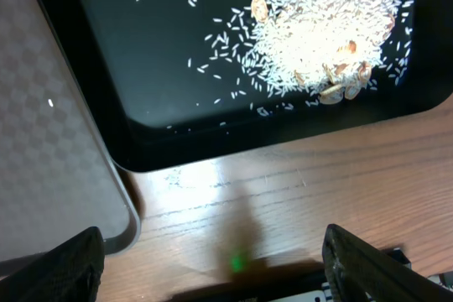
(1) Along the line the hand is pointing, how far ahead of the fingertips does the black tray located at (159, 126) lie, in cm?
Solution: Approximately 16.7 centimeters
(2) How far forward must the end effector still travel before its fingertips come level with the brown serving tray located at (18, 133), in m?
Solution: Approximately 0.166 meters
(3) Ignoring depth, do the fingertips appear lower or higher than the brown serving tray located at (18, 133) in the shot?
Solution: Lower
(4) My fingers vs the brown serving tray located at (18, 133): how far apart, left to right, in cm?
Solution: 18.1 centimeters left
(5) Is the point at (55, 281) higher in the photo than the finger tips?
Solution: No
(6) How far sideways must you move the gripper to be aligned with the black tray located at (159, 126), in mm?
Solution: 46 millimeters left
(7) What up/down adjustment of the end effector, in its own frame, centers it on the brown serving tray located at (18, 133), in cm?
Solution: 2.1 centimeters down
